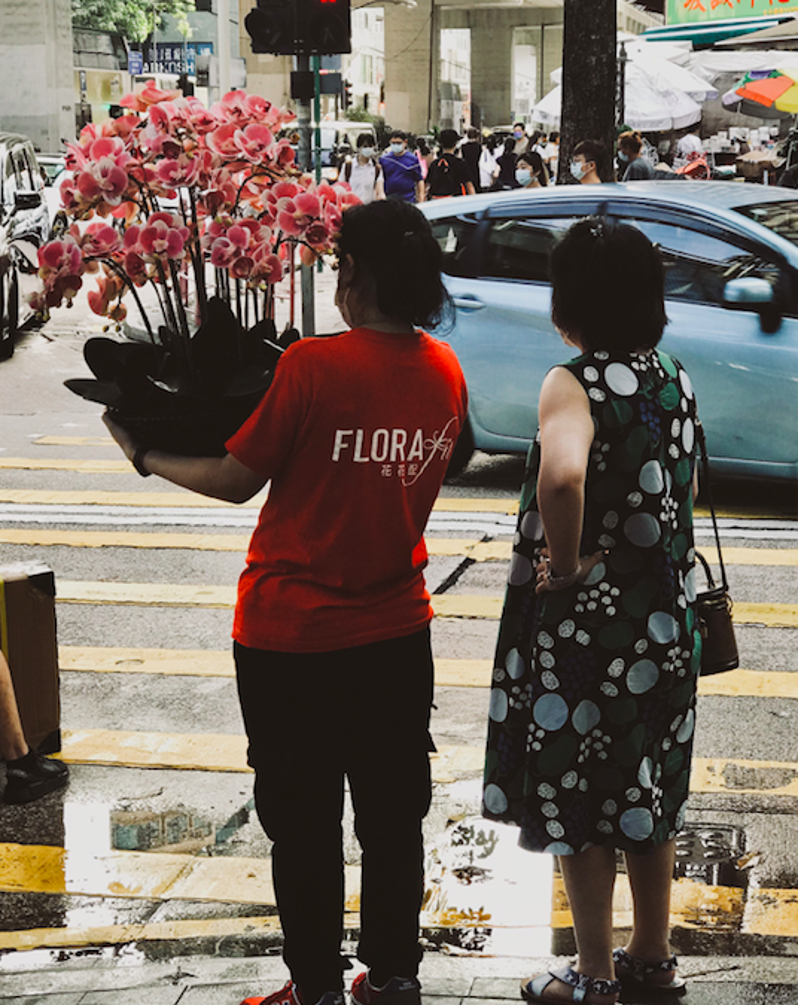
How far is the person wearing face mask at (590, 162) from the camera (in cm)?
1119.5
